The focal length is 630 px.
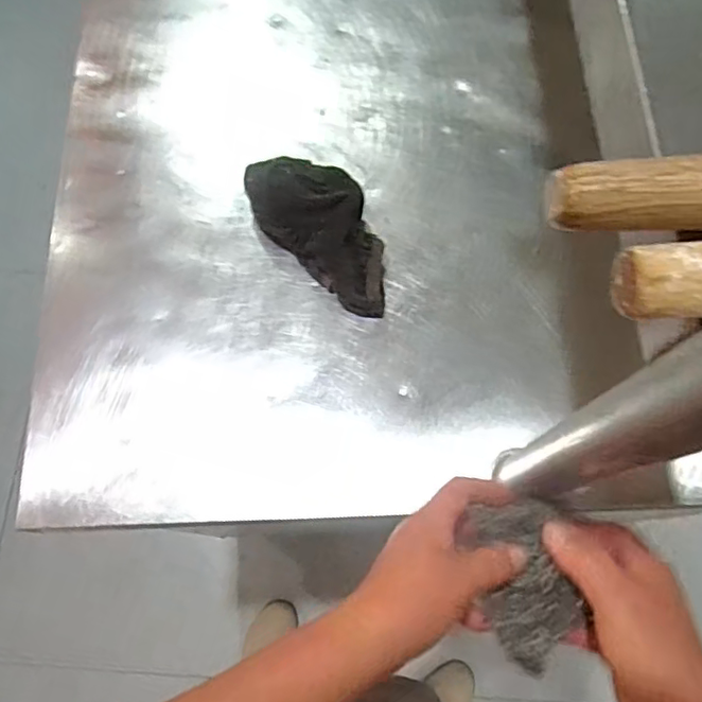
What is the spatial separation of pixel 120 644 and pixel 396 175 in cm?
102.1

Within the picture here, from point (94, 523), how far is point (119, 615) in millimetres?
798

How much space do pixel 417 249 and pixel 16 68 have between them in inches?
52.05

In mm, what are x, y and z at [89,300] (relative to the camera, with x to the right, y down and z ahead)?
(-224, -43, 542)

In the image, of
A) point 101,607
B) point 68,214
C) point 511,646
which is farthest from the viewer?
point 101,607

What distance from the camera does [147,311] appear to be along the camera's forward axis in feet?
1.77

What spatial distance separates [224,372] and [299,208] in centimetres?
14.9

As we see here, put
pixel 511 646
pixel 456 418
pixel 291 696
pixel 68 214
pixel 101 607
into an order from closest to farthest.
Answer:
pixel 291 696
pixel 511 646
pixel 456 418
pixel 68 214
pixel 101 607

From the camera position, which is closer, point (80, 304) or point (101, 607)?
point (80, 304)

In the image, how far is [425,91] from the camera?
591mm

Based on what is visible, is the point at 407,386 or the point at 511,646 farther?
the point at 407,386

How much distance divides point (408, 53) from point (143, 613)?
3.447 ft

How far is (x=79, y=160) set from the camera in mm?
570

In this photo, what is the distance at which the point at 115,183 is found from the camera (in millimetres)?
570

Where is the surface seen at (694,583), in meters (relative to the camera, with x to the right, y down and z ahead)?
(0.649, 0.440, 1.194)

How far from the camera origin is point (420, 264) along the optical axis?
0.55m

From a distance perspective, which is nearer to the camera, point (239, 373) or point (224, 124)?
point (239, 373)

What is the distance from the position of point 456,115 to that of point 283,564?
90.5cm

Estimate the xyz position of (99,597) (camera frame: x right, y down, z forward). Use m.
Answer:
(-0.466, 0.456, 1.169)

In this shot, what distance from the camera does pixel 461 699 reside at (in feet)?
3.79

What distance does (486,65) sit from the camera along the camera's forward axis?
23.44 inches

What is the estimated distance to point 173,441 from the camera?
0.51 m

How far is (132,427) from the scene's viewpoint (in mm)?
514
